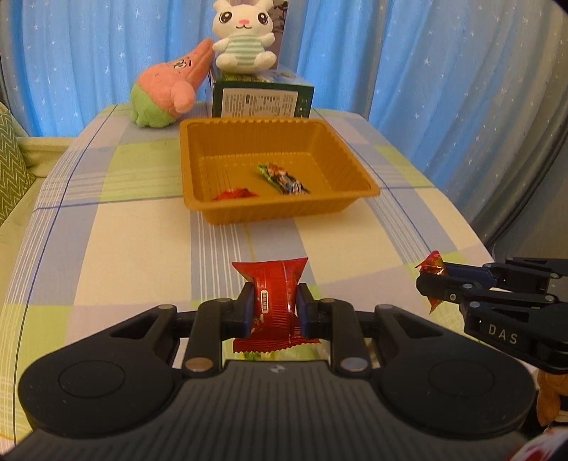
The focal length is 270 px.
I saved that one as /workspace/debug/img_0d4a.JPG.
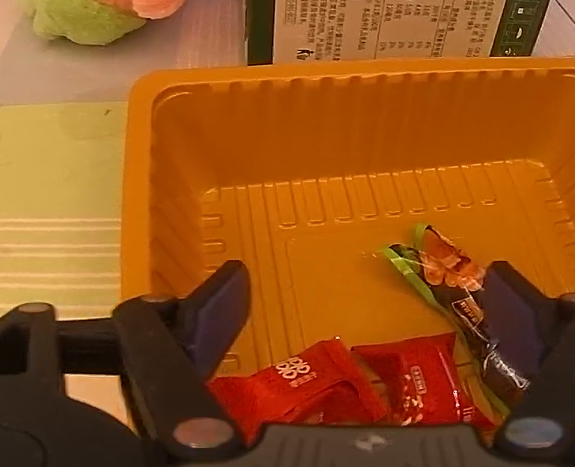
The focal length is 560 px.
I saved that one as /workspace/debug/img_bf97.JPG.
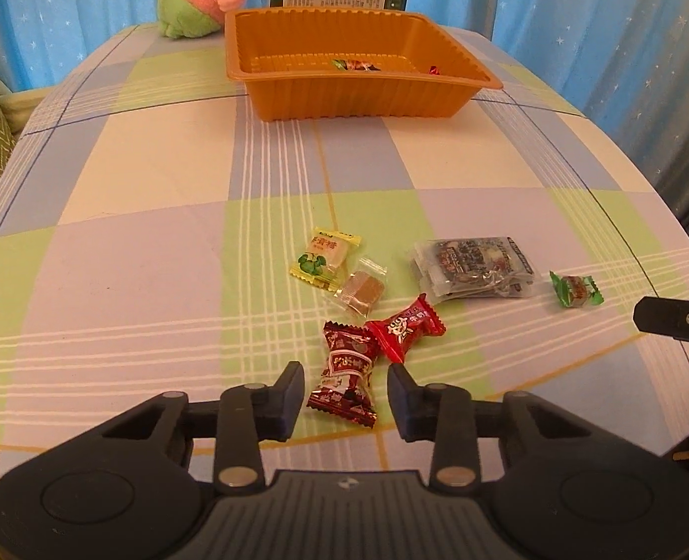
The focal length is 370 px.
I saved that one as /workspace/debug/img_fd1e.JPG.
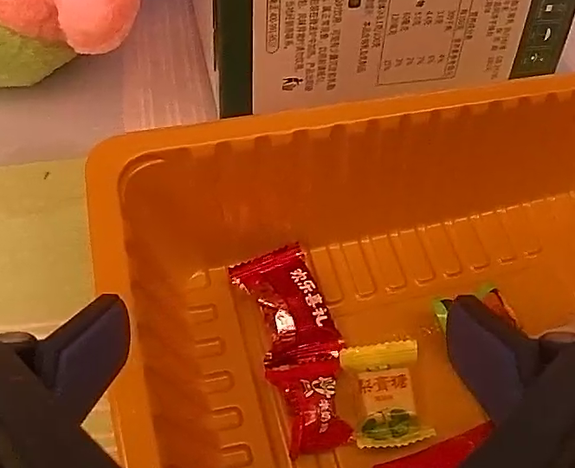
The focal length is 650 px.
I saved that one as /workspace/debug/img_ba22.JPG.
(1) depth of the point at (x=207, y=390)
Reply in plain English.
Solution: 25.3 cm or so.
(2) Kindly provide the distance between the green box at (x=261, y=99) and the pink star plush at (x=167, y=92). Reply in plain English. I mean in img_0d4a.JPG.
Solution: approx 19.3 cm
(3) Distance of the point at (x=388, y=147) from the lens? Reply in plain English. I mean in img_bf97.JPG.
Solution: Close to 31.0 cm.
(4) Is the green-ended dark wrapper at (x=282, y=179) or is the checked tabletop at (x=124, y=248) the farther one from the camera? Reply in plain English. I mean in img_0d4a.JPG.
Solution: the green-ended dark wrapper
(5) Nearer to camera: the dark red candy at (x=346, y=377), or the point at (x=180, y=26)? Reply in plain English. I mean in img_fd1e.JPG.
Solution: Going with the dark red candy at (x=346, y=377).
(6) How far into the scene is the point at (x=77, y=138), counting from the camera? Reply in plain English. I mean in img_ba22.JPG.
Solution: 33.5 cm from the camera.
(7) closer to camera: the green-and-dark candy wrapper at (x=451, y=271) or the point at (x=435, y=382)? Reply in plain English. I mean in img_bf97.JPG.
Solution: The closer one is the point at (x=435, y=382).
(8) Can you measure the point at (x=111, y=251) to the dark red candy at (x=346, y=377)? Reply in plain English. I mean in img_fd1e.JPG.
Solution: Looks like 18.0 cm.
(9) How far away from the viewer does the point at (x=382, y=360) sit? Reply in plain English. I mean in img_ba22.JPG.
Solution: Estimated at 25.6 cm.
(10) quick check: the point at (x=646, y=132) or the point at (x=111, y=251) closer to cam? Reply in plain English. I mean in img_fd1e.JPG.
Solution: Should be the point at (x=111, y=251).
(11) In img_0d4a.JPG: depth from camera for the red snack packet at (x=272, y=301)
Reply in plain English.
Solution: Around 13.7 cm.
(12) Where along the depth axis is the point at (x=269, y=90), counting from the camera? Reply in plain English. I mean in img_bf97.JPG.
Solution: Its depth is about 27.4 cm.
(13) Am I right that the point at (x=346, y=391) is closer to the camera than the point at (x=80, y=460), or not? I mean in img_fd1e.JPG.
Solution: No.
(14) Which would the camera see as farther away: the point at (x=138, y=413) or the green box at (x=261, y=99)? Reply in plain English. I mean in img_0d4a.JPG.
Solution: The green box at (x=261, y=99) is more distant.
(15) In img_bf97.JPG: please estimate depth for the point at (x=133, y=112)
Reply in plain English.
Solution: 25.6 cm, roughly.
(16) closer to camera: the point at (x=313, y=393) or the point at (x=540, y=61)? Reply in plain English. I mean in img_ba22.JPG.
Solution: The closer one is the point at (x=313, y=393).
